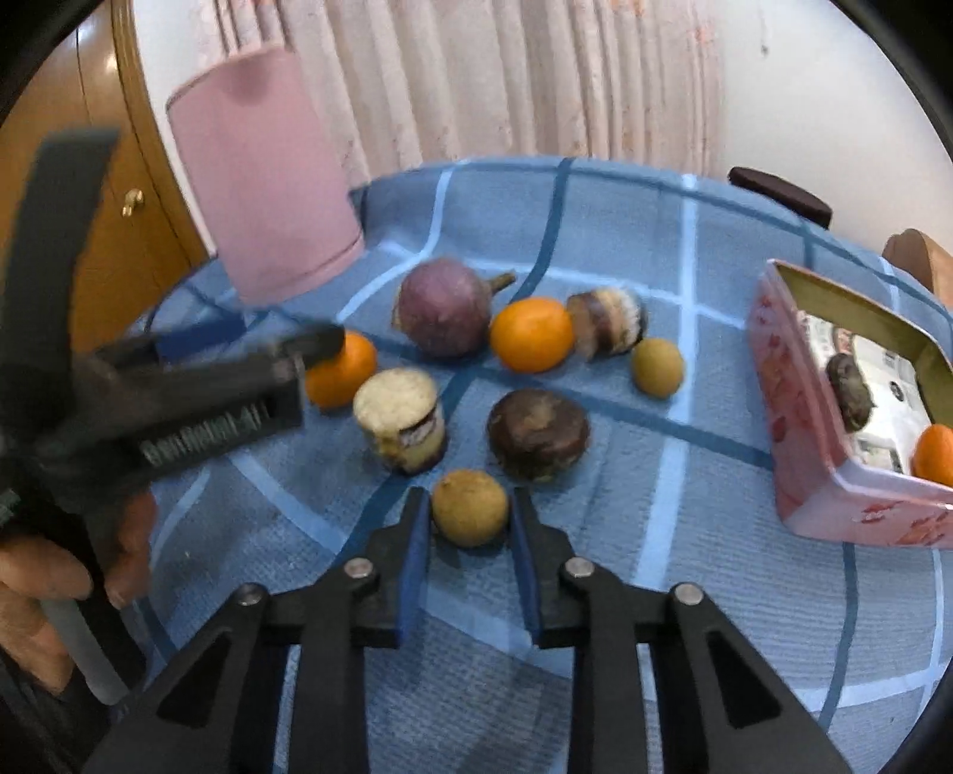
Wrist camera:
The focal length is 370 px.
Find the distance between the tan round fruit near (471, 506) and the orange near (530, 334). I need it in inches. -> 3.4 in
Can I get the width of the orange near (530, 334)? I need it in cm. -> 3.9 cm
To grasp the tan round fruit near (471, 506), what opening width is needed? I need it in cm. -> 2.4 cm
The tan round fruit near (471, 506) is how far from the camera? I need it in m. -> 0.109 m
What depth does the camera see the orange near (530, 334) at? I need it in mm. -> 161 mm
